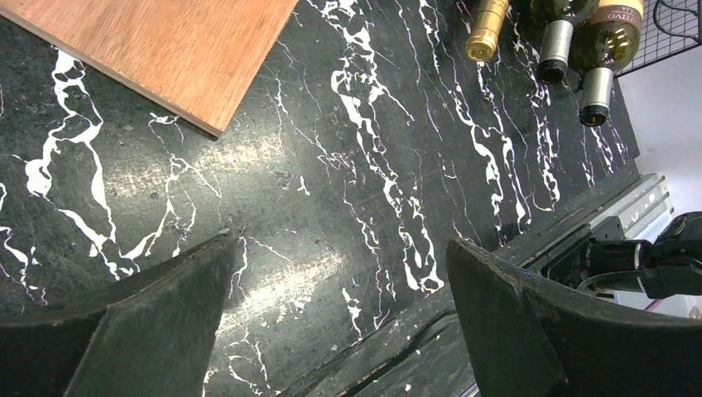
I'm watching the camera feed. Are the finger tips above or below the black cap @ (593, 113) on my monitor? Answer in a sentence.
The finger tips appear below the black cap @ (593, 113) in the photo.
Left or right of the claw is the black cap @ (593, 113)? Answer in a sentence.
Relative to the gripper, the black cap @ (593, 113) is on the right.
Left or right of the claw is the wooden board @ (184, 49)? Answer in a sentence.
Relative to the gripper, the wooden board is on the left.
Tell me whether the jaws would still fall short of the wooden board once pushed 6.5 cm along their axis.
Yes.
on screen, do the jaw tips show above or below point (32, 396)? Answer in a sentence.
The jaw tips appear above point (32, 396) in the camera image.
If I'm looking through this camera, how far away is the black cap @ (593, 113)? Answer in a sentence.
The image puts the black cap @ (593, 113) at a depth of 41.4 cm.
